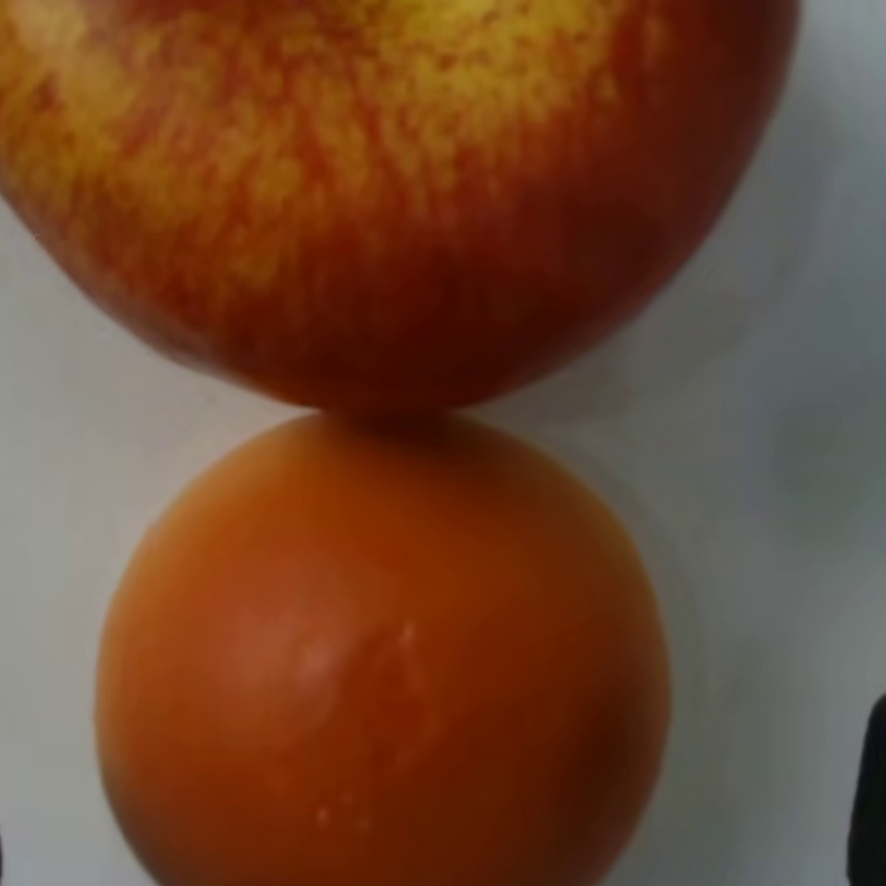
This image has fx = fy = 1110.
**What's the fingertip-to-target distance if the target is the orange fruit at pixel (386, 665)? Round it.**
2 centimetres

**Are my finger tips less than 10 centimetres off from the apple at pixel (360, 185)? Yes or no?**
yes

